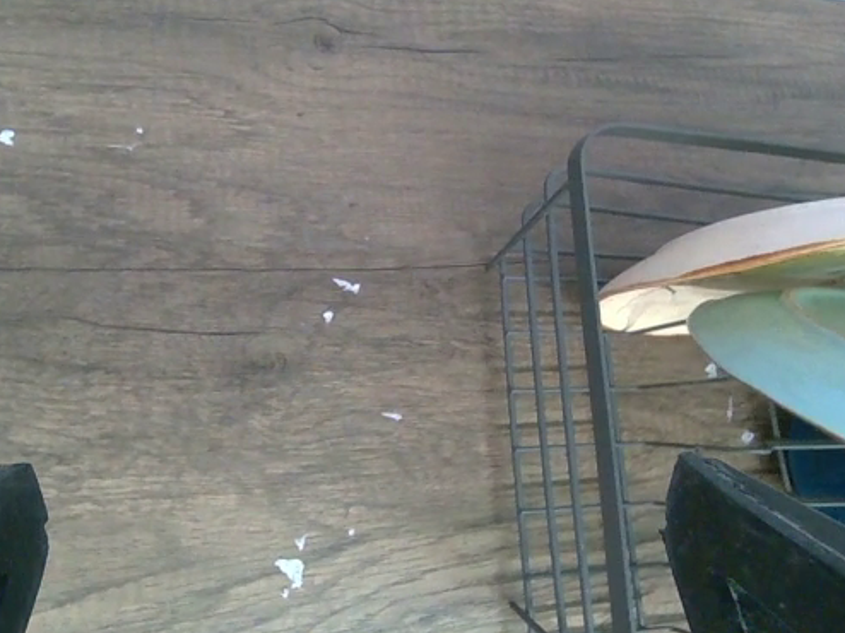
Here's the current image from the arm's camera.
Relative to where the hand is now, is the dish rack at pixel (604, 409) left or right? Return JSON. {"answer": "right"}
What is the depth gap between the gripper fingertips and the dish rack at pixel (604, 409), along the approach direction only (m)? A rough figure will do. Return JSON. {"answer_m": 0.13}
